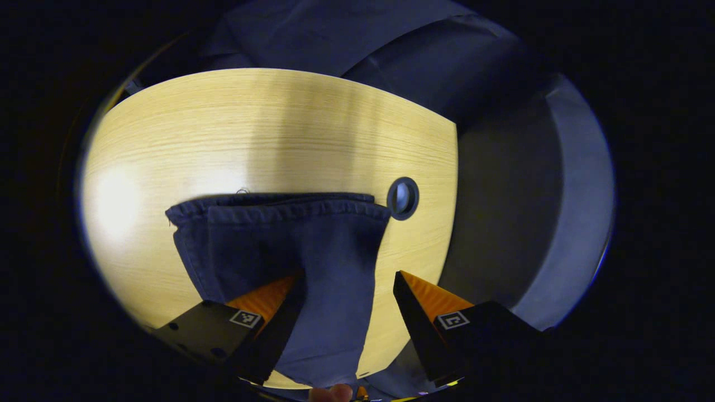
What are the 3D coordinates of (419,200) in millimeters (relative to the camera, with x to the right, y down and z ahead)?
(106, -7, 287)

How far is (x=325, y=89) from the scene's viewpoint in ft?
0.576

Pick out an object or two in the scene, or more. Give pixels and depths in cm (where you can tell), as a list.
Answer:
- dark jeans (291, 245)
- wooden bench (223, 128): 12.9 cm
- round grommet (403, 198): 27.0 cm

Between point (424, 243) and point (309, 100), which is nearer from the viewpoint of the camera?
point (309, 100)

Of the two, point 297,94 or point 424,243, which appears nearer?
point 297,94

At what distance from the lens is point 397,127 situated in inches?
9.36

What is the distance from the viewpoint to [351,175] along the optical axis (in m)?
0.215

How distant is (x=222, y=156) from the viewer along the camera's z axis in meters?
0.137

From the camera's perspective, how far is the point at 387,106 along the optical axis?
223 millimetres

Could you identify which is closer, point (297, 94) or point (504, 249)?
point (297, 94)

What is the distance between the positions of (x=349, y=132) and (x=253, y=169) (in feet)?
0.398

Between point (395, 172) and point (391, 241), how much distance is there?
0.395ft

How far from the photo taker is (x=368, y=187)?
9.09 inches

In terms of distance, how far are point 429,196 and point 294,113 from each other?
25.9cm

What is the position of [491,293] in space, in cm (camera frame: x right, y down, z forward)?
(26.9, 20.2, 23.7)

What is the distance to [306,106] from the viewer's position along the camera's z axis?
0.555ft

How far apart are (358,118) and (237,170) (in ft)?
0.522

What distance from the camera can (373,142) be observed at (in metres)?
0.221
